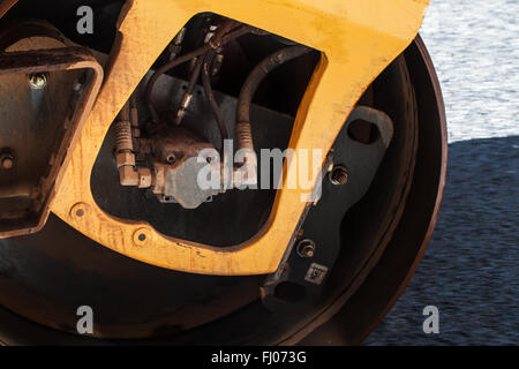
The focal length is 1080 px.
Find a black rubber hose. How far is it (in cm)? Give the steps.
Location: (187, 59)
Endpoints: (145, 95), (249, 27)
Size in the image = sqrt((249 - 145)^2 + (95 - 27)^2) = 124 px
Physical size: about 29.4 cm
Distance from the camera = focal length * physical size / size in the image = 1080 * 29.4 / 124 = 256.1 cm
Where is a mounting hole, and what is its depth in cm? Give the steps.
Location: (290, 292)
Endpoints: (275, 290), (306, 294)
Size in the image = sqrt((306 - 275)^2 + (294 - 290)^2) = 31 px
Physical size: about 8.4 cm
Distance from the camera = focal length * physical size / size in the image = 1080 * 8.4 / 31 = 292.6 cm
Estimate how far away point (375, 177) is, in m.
2.906
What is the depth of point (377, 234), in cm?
286.0
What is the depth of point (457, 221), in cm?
336.7
